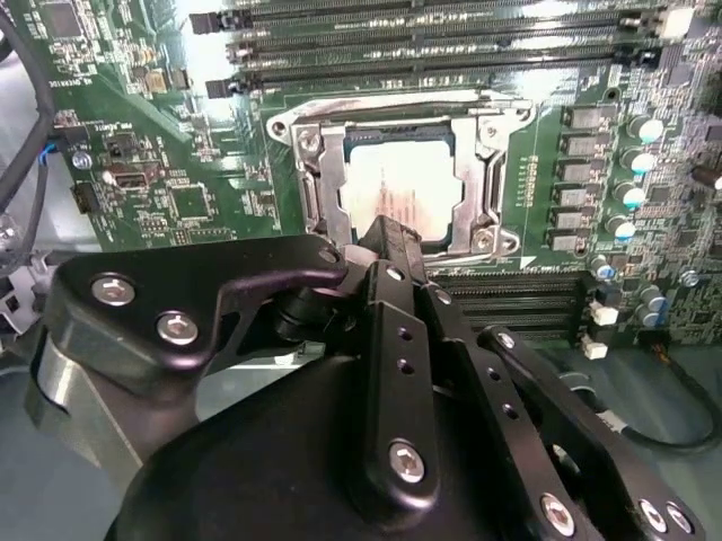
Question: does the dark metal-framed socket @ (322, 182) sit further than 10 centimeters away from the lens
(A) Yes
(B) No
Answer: A

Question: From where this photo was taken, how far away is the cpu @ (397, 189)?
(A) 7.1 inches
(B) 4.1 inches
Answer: A

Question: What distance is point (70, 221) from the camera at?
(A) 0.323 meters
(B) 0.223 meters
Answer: B

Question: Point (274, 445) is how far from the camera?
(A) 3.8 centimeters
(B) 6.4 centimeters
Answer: B

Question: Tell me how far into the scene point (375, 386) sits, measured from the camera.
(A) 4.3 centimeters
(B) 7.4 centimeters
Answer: B

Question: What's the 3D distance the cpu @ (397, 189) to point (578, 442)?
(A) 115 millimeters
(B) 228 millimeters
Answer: A

